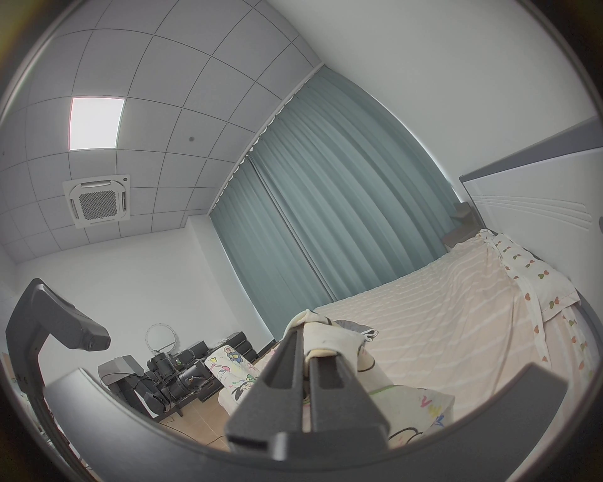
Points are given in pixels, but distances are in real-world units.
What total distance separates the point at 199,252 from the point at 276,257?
1.606 m

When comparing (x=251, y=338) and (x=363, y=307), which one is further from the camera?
(x=251, y=338)

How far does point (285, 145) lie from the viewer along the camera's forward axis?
1.948 meters

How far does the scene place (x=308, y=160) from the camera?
71.57 inches

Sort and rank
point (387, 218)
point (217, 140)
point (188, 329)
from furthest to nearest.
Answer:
point (188, 329), point (217, 140), point (387, 218)

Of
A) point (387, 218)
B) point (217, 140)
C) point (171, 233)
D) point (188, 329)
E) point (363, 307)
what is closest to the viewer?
point (363, 307)

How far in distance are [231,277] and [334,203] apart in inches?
89.19

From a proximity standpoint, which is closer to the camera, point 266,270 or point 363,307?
point 363,307

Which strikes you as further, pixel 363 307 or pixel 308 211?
pixel 308 211

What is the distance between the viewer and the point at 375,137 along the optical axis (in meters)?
1.388

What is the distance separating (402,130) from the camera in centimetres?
123.7

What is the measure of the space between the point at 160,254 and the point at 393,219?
3.634 meters

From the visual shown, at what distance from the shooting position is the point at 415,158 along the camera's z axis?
124.2 centimetres

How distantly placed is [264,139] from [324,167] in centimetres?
108.1

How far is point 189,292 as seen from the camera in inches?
97.21

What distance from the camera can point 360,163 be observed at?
152.7 centimetres

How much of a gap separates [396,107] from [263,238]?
2.261 meters

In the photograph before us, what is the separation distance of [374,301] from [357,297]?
303 millimetres

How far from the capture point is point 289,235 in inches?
84.27

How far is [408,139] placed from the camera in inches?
48.49

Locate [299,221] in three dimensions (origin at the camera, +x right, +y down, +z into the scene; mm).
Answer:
(-13, -248, 2027)

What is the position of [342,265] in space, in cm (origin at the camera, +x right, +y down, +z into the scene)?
(48.4, 27.8, 183.1)

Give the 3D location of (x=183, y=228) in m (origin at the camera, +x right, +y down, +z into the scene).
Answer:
(-2.486, -0.268, 2.994)
